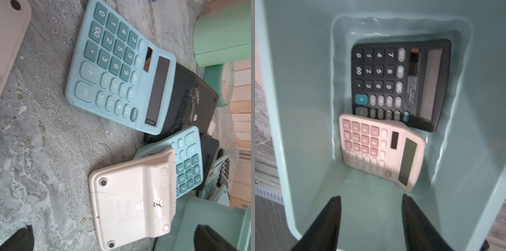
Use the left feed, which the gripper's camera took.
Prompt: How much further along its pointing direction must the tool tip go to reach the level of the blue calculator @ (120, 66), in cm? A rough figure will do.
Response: about 16 cm

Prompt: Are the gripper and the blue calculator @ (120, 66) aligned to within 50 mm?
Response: no

